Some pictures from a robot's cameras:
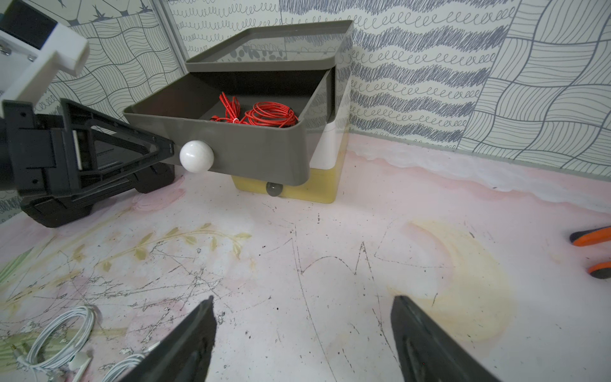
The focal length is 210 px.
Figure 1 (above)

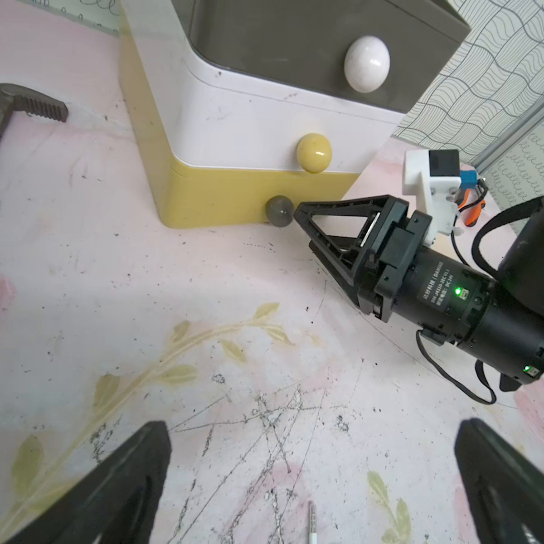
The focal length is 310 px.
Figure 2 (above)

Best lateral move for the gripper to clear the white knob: left.
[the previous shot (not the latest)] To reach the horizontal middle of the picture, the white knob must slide right.
